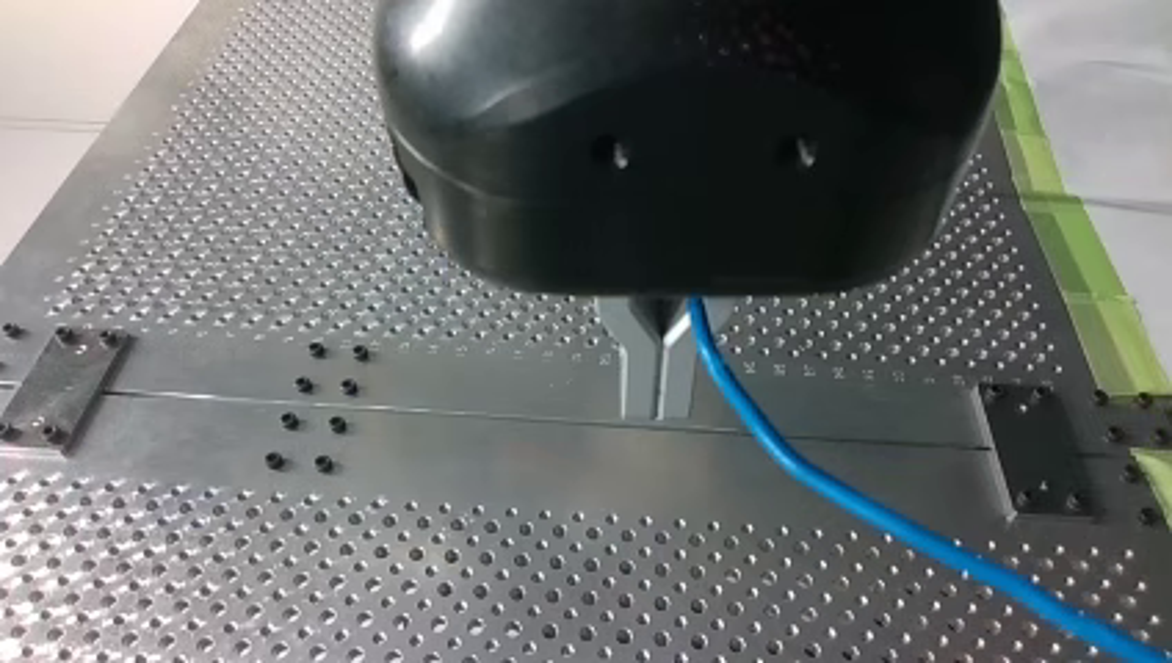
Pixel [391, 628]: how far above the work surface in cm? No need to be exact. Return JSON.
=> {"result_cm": 0}
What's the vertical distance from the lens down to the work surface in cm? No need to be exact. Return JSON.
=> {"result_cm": 44}
